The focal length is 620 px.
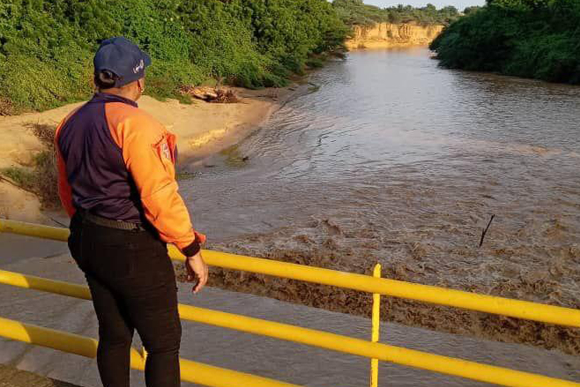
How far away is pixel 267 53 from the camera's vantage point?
34.4 meters

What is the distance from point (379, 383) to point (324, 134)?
14.6 m

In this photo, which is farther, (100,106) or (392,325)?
(392,325)

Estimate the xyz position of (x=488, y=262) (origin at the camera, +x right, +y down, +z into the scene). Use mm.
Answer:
(2658, 929, 8268)

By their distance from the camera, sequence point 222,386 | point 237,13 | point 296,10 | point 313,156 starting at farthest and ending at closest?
point 296,10, point 237,13, point 313,156, point 222,386

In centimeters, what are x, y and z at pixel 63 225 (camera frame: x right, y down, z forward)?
(-331, 47, 906)

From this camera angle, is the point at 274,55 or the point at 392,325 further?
the point at 274,55

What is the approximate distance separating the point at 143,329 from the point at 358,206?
891 centimetres

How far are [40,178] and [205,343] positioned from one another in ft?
18.4

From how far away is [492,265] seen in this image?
8150 mm

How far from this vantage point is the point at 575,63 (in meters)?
31.4

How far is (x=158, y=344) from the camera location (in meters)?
2.49

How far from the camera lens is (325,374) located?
5.23 metres

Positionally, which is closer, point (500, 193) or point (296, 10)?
point (500, 193)

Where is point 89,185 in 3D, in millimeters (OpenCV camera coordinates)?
(-764, -29, 2361)

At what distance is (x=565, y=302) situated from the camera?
698 cm

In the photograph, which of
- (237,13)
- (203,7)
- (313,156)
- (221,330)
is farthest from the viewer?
(237,13)

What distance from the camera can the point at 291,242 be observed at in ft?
29.5

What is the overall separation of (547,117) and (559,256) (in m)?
14.0

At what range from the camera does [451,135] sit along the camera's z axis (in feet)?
60.7

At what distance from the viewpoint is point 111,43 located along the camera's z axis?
2.41 metres

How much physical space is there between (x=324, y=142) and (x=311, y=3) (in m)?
30.2

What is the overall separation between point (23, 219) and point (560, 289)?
7.30 m
